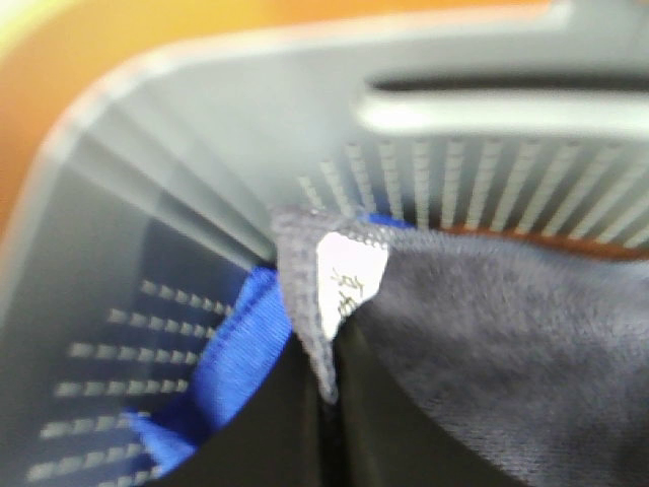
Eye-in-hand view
Which of the blue cloth at [229, 365] and the surface at [97, 141] is at the greater distance from the camera?
(1) the blue cloth at [229, 365]
(2) the surface at [97, 141]
1
Tell me the distance from the viewpoint to the surface at [449, 451].
(1) 14.2 centimetres
(2) 6.6 centimetres
2
how far apart the surface at [145, 190] and the surface at [472, 97]
(1) 15.4 centimetres
(2) 9.8 centimetres
2
How far into the scene is the surface at [64, 192], counting from the camera?
(1) 8.9 centimetres
(2) 12.5 centimetres
2
The surface at [244, 298] vs the surface at [145, 190]: how much deeper into the scene is the first?
(1) 1.4 centimetres
(2) 6.1 centimetres
(3) 2.9 centimetres
2
In this picture, how far from the camera is the surface at [472, 97]?
(1) 8.7 centimetres
(2) 21.9 centimetres
(3) 5.4 centimetres
(4) 13.8 centimetres
4
how far away is the surface at [218, 141] from the camera in this shot
(1) 10.5 centimetres
(2) 6.8 centimetres
(3) 16.1 centimetres
3
